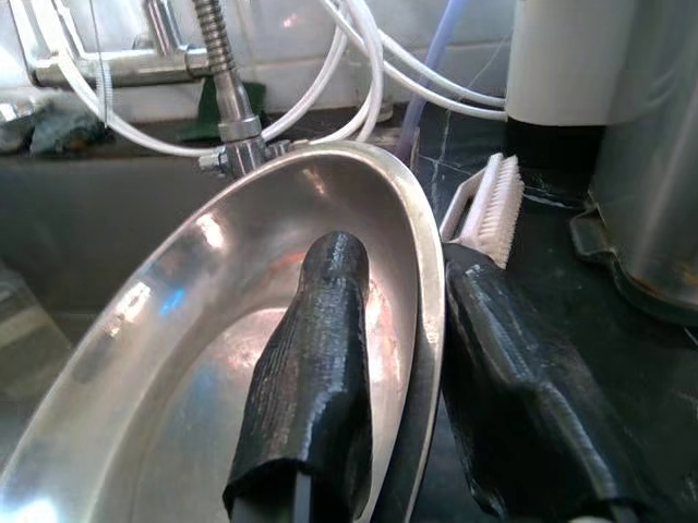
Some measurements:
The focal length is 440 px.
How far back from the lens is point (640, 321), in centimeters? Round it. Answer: 17cm
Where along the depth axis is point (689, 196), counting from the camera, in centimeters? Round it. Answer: 15cm
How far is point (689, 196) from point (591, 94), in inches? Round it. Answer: 4in
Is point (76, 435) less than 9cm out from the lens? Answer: no
